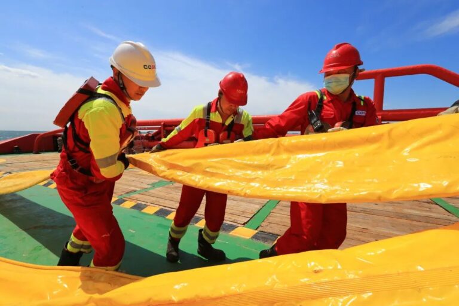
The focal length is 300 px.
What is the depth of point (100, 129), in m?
1.493
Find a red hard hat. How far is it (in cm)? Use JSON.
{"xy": [341, 58], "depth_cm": 179.1}
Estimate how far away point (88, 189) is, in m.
1.675
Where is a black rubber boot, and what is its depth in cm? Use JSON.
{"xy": [208, 249], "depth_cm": 210.8}
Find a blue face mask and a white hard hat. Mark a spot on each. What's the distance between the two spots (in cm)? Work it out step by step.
Blue face mask: at (336, 83), depth ≈ 182.5 cm
White hard hat: at (135, 63), depth ≈ 169.5 cm
Offset across the image ≈ 118.0 cm
Depth offset = 182.5 − 169.5 = 13.0 cm
Straight-line distance = √(offset across the image² + depth offset²) = √(118.0² + 13.0²) = 118.7 cm
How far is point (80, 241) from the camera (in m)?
1.777
